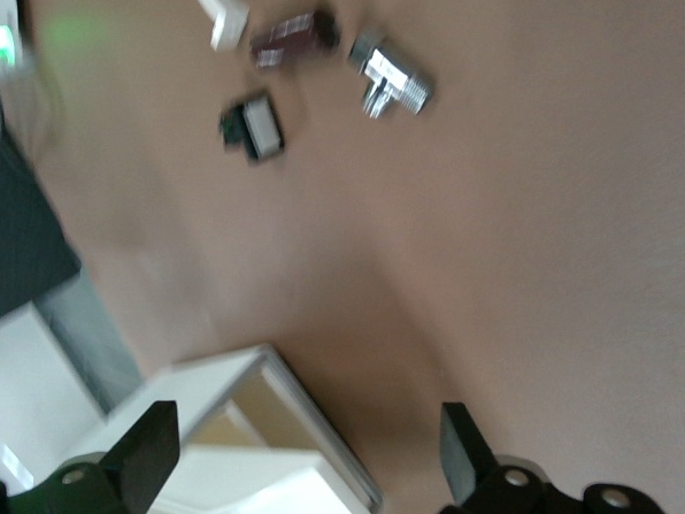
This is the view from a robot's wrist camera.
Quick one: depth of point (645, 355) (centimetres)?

30.0 centimetres.

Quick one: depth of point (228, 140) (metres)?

0.393 metres.

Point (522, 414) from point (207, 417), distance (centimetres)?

31.6 centimetres.

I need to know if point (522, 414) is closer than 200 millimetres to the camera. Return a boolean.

False

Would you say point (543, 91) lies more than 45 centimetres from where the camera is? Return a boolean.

False

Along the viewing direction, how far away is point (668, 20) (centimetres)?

21.1 centimetres.

